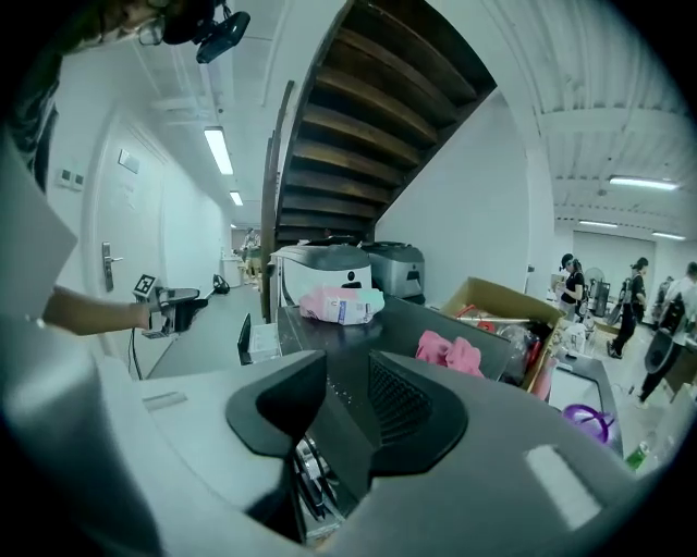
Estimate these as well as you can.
Estimate depth: the spot at pixel <209, 210>. (in metres) Answer: About 2.74 m.
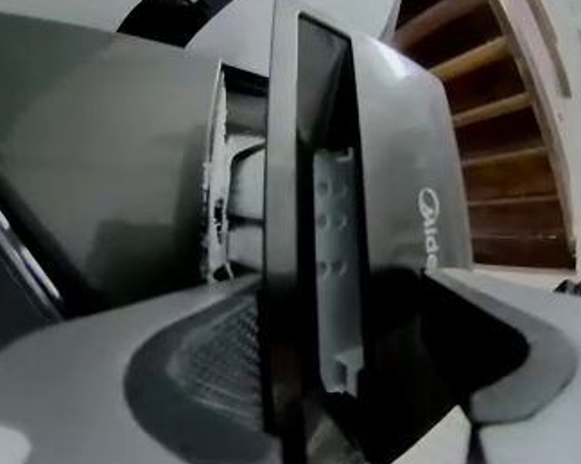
Estimate depth: the spot at pixel <524, 269>. (in metres) Answer: About 1.30 m.
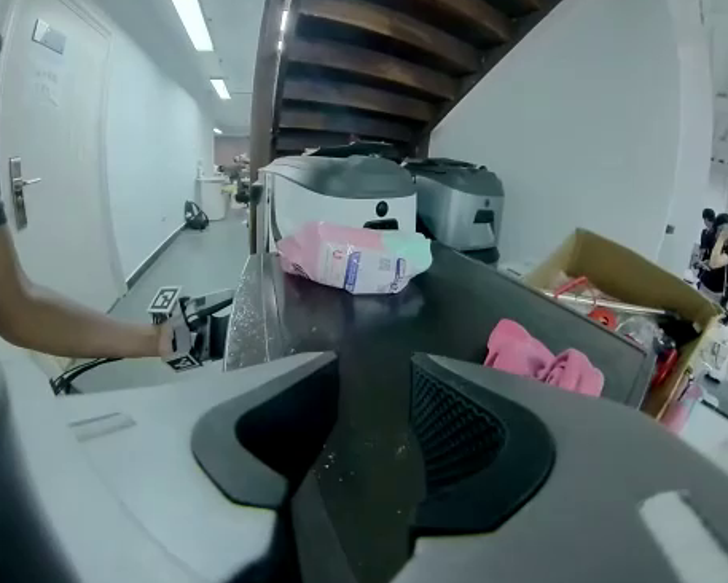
Estimate depth: the spot at pixel <223, 169>. (in metres) Answer: About 3.74 m.
